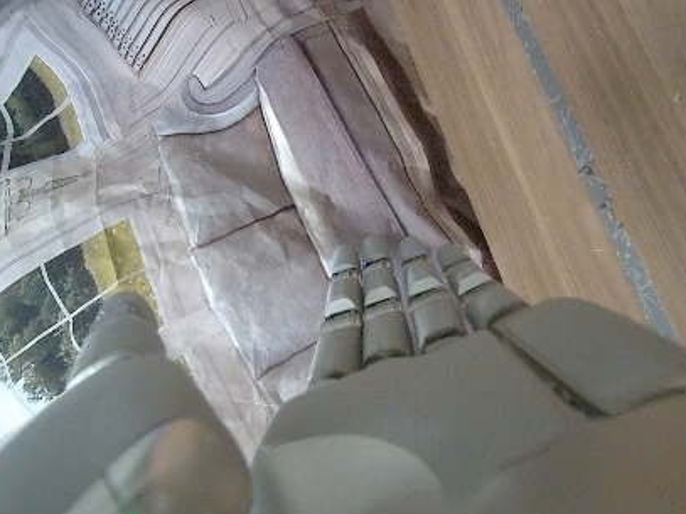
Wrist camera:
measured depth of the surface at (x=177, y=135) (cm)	57.1
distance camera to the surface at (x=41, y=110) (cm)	64.5
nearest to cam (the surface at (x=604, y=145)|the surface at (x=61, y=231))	surface at (x=604, y=145)
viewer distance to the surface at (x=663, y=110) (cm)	17.0
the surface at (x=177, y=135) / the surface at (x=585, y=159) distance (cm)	53.0
